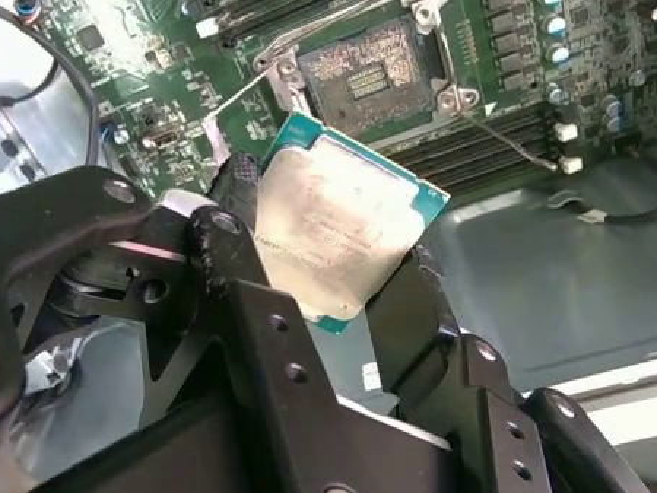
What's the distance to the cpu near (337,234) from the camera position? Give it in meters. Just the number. 0.145
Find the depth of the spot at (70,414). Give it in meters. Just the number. 0.316
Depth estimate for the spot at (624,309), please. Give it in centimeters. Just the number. 25.1
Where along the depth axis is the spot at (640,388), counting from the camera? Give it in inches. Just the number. 8.6
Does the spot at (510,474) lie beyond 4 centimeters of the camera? yes
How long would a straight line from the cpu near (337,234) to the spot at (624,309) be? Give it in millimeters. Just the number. 164
